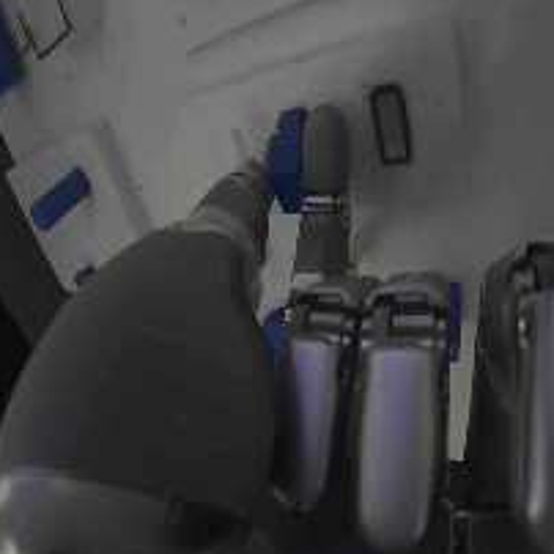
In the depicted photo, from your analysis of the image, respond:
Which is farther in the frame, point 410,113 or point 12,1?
point 12,1

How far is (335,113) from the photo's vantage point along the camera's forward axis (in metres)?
0.12

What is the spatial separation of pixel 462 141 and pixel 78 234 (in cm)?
22.8

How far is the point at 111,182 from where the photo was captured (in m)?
0.18

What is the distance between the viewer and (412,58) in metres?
0.10

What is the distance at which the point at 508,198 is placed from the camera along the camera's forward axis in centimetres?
11.5

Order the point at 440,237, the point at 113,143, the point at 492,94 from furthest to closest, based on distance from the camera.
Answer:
1. the point at 113,143
2. the point at 440,237
3. the point at 492,94

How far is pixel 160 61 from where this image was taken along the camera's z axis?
145 millimetres

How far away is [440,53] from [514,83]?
2.6 centimetres

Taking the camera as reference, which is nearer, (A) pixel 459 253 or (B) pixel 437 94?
(B) pixel 437 94

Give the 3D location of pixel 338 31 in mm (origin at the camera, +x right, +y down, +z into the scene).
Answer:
(21, -64, 111)

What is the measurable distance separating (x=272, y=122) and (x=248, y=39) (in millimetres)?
26

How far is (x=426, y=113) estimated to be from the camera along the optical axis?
0.11 meters

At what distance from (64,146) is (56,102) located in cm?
2.4

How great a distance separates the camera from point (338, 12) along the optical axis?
107 mm

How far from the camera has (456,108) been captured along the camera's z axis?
101 millimetres

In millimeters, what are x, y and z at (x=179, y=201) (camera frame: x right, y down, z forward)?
(-50, -31, 186)
